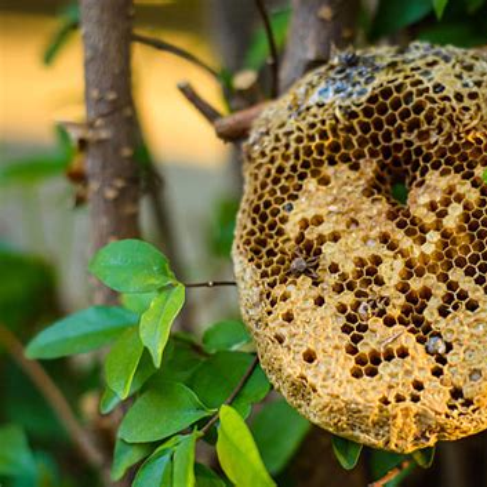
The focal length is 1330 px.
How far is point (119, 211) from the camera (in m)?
0.44
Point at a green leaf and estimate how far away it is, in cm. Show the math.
Pixel: (80, 333)
Edge pixels: (26, 351), (135, 315)
Apparent size = sqrt((135 - 26)^2 + (351 - 315)^2) = 115 px
Actual size: about 3.4 cm
Depth = focal length * actual size / apparent size = 1330 * 3.4 / 115 = 39.3 cm
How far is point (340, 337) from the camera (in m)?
0.34
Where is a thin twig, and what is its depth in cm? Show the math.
Pixel: (177, 53)
Edge pixels: (133, 32), (224, 75)
Apparent size = sqrt((224 - 133)^2 + (75 - 32)^2) = 101 px
Actual size: about 3.3 cm
Depth = focal length * actual size / apparent size = 1330 * 3.3 / 101 = 43.5 cm
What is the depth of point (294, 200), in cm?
36.4
